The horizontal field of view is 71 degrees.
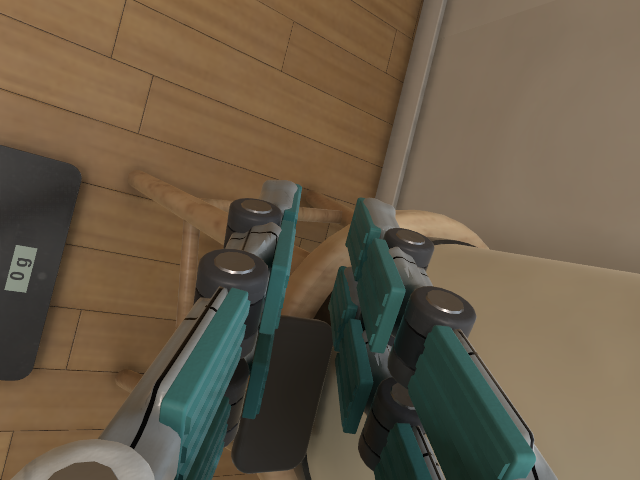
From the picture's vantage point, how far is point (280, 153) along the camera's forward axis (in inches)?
31.12

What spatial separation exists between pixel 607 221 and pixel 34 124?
745mm

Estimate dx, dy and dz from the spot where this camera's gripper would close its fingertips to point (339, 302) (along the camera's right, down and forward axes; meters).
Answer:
(0.008, 0.010, 0.006)

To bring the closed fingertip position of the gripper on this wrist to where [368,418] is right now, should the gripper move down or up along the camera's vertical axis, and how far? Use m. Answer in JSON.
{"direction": "down", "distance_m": 0.033}

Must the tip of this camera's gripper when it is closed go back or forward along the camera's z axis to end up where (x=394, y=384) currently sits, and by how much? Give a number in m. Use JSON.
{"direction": "back", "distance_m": 0.035}

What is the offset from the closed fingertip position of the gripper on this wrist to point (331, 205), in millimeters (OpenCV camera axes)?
(20, -68, 575)

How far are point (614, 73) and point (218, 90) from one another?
0.563 meters

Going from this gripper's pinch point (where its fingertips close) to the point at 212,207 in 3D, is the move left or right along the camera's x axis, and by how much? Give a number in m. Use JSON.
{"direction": "left", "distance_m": 0.118}

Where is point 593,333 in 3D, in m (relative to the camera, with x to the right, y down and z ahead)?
(0.120, 0.041, 0.197)

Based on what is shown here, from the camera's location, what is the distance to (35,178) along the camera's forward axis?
58.2 centimetres

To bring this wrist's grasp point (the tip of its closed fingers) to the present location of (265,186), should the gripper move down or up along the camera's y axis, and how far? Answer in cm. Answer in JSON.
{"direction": "up", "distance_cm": 2.9}

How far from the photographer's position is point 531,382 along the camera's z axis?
0.195 meters

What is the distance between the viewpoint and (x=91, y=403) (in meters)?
0.674

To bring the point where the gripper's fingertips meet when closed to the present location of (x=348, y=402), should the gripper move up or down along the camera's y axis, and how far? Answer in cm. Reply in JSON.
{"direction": "down", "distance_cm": 3.1}

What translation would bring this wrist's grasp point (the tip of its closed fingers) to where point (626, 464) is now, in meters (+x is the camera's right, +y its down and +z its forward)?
(0.108, 0.066, 0.008)

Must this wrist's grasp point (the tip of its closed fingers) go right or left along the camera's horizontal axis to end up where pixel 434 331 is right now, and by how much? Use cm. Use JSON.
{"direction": "right", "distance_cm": 2.5}

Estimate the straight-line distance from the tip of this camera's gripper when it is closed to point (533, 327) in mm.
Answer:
127

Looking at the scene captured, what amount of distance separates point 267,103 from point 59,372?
52.6cm

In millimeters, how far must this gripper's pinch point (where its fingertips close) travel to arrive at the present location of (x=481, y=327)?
123

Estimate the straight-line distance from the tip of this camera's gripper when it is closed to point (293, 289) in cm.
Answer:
17.7
